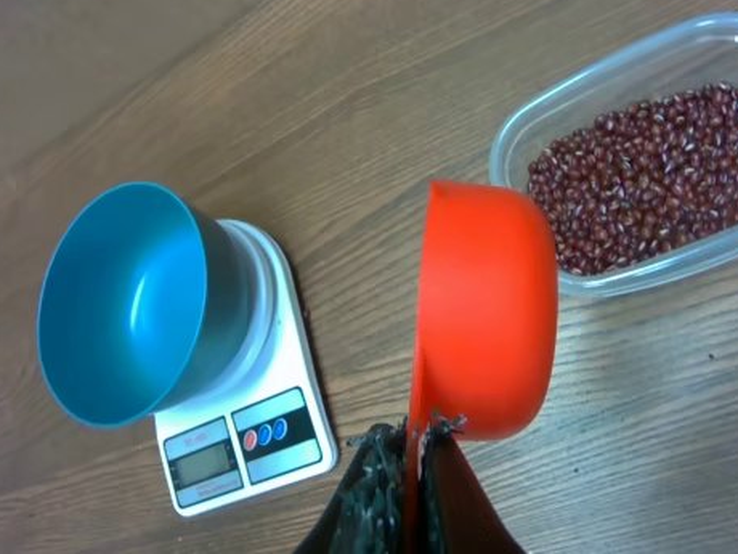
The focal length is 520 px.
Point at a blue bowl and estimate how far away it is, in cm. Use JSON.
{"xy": [143, 302], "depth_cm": 42.2}
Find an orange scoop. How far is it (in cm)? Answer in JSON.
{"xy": [488, 273], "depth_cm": 9.7}
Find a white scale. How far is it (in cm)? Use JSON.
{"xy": [246, 439], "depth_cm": 38.7}
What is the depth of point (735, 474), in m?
0.28
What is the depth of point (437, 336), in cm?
9.6
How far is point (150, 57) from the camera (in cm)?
53.0
